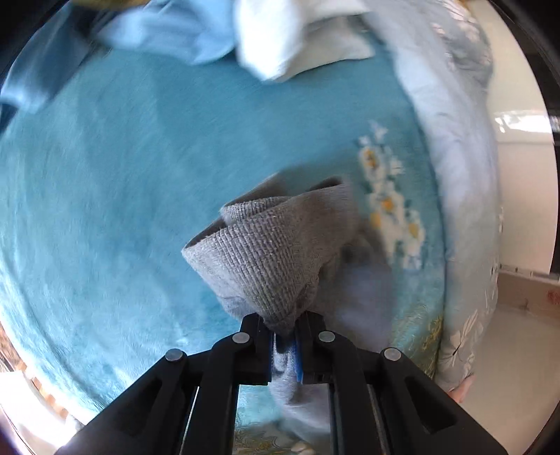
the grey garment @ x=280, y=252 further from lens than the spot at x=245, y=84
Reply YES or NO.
NO

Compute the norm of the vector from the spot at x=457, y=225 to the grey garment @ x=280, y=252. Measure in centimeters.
39.5

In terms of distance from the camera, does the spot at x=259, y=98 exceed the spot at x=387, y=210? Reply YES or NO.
NO

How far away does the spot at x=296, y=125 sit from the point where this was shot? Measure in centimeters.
16.1

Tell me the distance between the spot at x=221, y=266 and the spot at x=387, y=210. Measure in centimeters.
20.9

